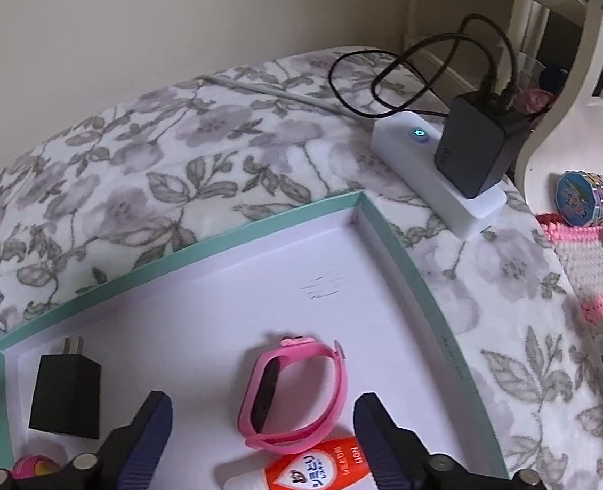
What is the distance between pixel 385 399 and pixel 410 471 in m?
0.108

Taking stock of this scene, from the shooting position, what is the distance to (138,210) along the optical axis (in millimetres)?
243

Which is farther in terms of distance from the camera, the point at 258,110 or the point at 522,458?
the point at 258,110

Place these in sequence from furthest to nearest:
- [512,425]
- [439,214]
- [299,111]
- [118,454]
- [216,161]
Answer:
1. [299,111]
2. [216,161]
3. [439,214]
4. [512,425]
5. [118,454]

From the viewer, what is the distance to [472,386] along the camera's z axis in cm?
14.1

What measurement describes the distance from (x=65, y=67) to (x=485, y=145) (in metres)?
0.458

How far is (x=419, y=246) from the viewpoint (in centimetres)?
22.0

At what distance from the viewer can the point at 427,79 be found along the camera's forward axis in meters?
0.383

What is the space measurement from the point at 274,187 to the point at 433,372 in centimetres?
17.0

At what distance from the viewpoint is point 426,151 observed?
0.764 ft

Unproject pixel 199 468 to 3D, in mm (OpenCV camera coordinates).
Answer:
(-54, 120, 141)

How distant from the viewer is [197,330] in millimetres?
186

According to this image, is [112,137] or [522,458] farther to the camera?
[112,137]

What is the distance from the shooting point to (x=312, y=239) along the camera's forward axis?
0.721ft

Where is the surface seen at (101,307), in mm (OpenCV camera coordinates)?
(-131, 37, 184)

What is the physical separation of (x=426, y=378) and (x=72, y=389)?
0.206 metres

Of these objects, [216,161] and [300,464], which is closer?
[300,464]

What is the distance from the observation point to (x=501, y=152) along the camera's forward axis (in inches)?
6.53

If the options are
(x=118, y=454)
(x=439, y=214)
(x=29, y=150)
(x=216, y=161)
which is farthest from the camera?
(x=29, y=150)

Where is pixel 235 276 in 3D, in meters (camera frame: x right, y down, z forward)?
(-0.042, 0.020, 0.205)

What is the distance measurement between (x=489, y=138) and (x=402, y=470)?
0.587 ft

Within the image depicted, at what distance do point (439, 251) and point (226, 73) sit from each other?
0.319m

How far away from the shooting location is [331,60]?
0.375 metres
